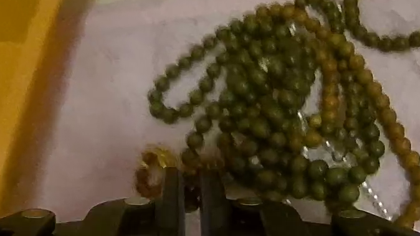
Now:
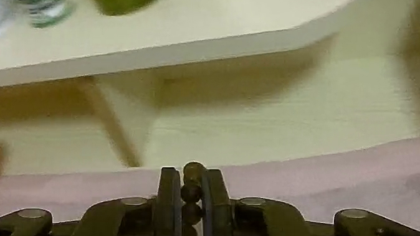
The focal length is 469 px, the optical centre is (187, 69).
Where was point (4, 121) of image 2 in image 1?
out of view
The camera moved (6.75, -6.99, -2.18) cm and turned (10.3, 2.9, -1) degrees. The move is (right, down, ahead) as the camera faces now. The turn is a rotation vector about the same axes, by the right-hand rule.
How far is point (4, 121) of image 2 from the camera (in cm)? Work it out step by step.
Same point in image 1: out of view, so can't triangulate
Estimated depth: about 39.8 cm
